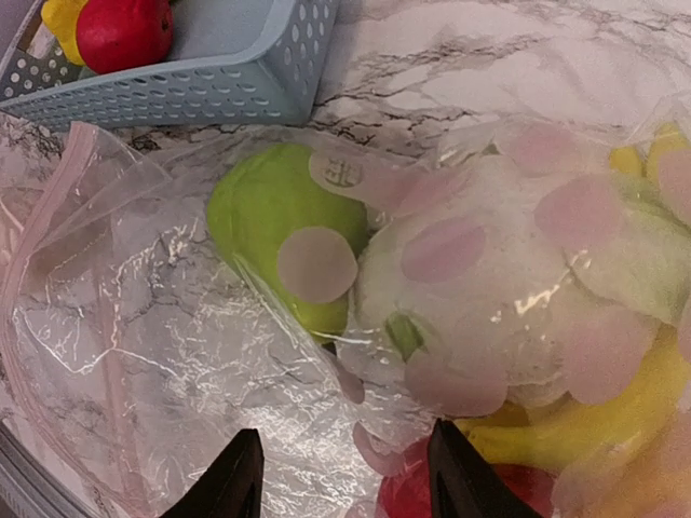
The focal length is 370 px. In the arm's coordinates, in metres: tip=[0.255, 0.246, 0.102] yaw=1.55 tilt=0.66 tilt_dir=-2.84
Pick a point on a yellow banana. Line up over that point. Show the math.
Yellow banana: pixel (572, 426)
Where the gripper would land: (384, 382)
Error right in the picture ≈ 0.066 m
Error up in the picture ≈ 0.000 m
Picture right, in the arm's axes = (cos(yaw), sin(yaw)) = (cos(1.55), sin(1.55)) = (0.021, 1.000)
Picture up, in the arm's axes = (-sin(yaw), cos(yaw)) = (-1.000, 0.021)
Move = error right × picture right + error up × picture up = 0.066 × (0.021, 1.000) + 0.000 × (-1.000, 0.021) = (0.001, 0.066) m
Target = tip + move = (0.255, 0.246) + (0.001, 0.066) = (0.256, 0.312) m
Distance to move = √(0.001² + 0.066²) = 0.066 m
Already lined up (within 0.02 m)? 0.066 ≥ 0.02, so no
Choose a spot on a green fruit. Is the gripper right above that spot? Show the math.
Green fruit: pixel (270, 216)
Where the gripper would land: (384, 382)
Error right in the picture ≈ -0.030 m
Error up in the picture ≈ 0.070 m
Picture right, in the arm's axes = (cos(yaw), sin(yaw)) = (cos(1.55), sin(1.55)) = (0.021, 1.000)
Picture up, in the arm's axes = (-sin(yaw), cos(yaw)) = (-1.000, 0.021)
Move = error right × picture right + error up × picture up = -0.030 × (0.021, 1.000) + 0.070 × (-1.000, 0.021) = (-0.071, -0.029) m
Target = tip + move = (0.255, 0.246) + (-0.071, -0.029) = (0.184, 0.217) m
Distance to move = √((-0.071)² + (-0.029)²) = 0.077 m
Lined up (within 0.02 m)? 0.077 ≥ 0.02, so no
